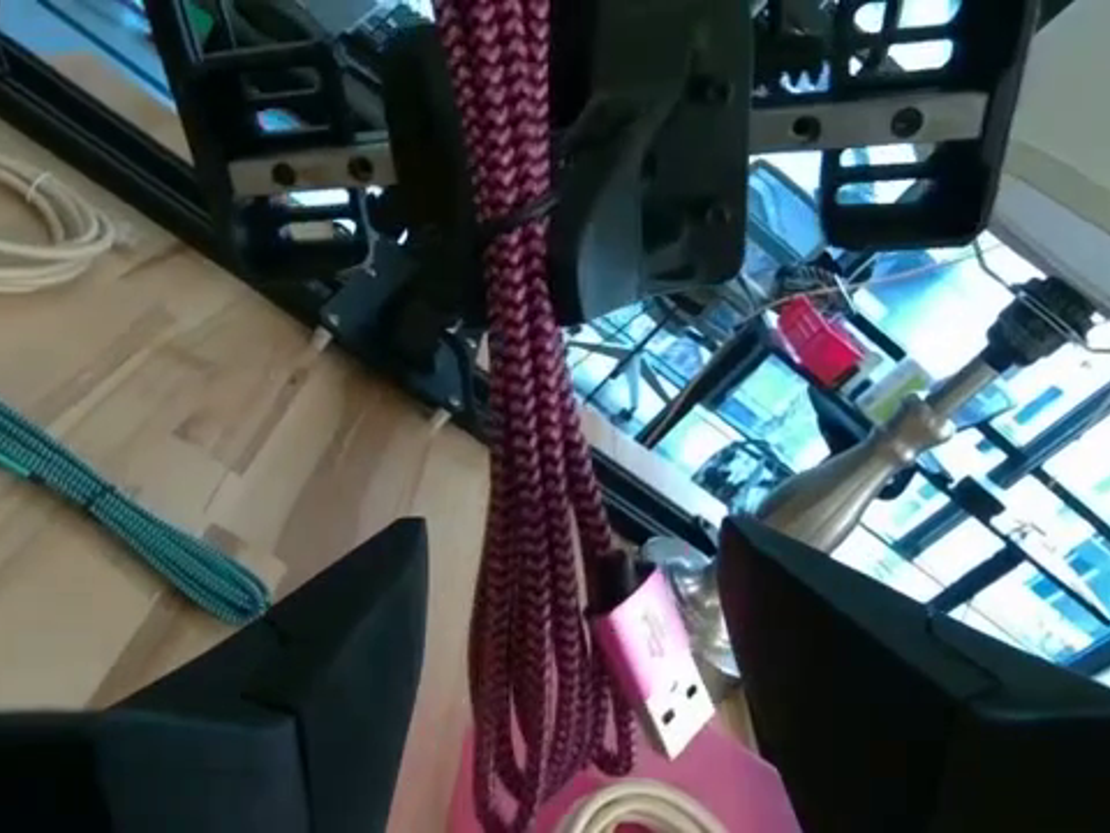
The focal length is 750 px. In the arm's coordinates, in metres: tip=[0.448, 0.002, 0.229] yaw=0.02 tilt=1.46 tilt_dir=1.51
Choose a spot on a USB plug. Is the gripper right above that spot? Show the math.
USB plug: pixel (657, 655)
Spot straight below the gripper: (560, 574)
Offset right in the picture ≈ 0.022 m
Offset up in the picture ≈ -0.001 m
Picture right, in the arm's axes = (cos(yaw), sin(yaw)) = (cos(0.02), sin(0.02)) = (1.000, 0.020)
Picture up, in the arm's axes = (-sin(yaw), cos(yaw)) = (-0.020, 1.000)
Move = offset right × picture right + offset up × picture up = 0.022 × (1.000, 0.020) + (-0.001) × (-0.020, 1.000) = (0.022, -0.001) m
New position = tip + move = (0.448, 0.002) + (0.022, -0.001) = (0.470, 0.001) m
Length of the move = √(0.022² + (-0.001)²) = 0.022 m
Lined up (within 0.02 m)? 0.022 ≥ 0.02, so no
